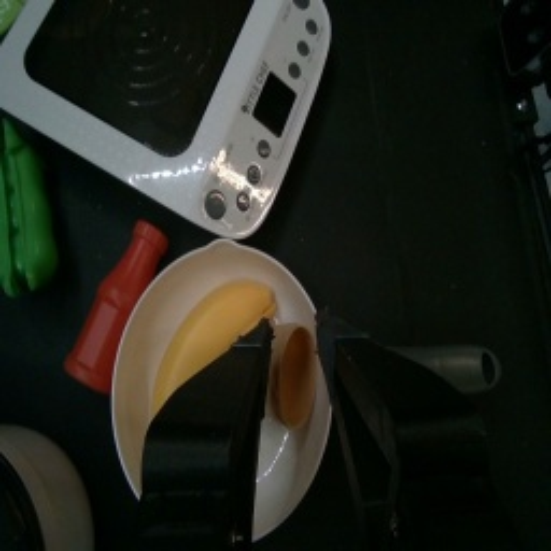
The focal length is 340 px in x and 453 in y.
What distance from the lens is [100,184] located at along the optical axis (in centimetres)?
18.5
